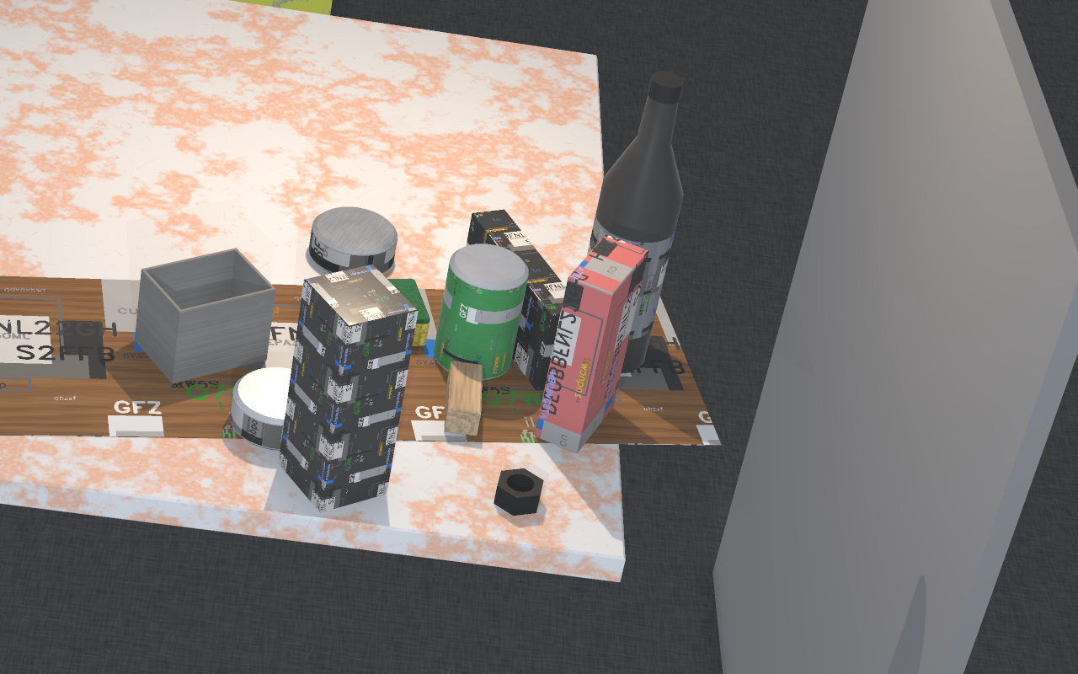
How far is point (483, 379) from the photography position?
2.303m

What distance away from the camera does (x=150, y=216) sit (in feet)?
8.022

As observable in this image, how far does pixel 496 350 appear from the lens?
2289 millimetres

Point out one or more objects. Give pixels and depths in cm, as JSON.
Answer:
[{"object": "can", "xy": [352, 240], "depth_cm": 240.6}, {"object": "box", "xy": [346, 387], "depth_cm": 203.8}]

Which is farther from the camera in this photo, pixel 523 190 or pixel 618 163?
pixel 523 190

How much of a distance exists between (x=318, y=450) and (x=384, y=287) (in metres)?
0.152

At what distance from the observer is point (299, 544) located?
3.254 metres

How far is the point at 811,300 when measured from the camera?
116.36 inches

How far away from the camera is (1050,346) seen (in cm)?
200.6

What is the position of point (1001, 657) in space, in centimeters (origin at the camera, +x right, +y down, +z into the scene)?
(62.2, 43.1, 330.9)

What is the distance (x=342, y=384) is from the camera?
6.670ft

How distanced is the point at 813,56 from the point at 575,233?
223.9 centimetres

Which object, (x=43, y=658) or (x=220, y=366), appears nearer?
(x=220, y=366)

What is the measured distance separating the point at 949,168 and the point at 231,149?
0.744m

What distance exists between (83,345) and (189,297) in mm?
107

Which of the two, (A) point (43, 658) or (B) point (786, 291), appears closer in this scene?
(A) point (43, 658)

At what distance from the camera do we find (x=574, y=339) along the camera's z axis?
2.180 meters

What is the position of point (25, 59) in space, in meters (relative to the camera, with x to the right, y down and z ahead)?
(-0.554, -0.300, 2.658)
